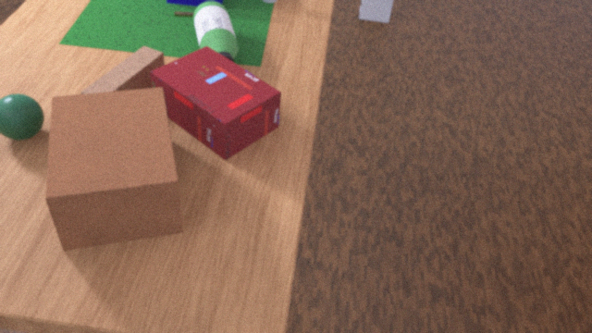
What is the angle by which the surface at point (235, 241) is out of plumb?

Roughly 90°.

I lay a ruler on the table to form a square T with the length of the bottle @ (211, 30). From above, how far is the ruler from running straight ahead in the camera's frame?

Roughly 76°.

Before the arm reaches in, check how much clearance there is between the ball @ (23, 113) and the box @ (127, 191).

Roughly 0.03 m.

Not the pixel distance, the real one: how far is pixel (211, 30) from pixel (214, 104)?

Roughly 0.18 m.

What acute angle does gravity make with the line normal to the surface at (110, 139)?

Roughly 0°.

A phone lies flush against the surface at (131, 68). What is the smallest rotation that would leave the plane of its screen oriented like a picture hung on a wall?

Roughly 89°.

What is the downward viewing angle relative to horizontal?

Roughly 44°.

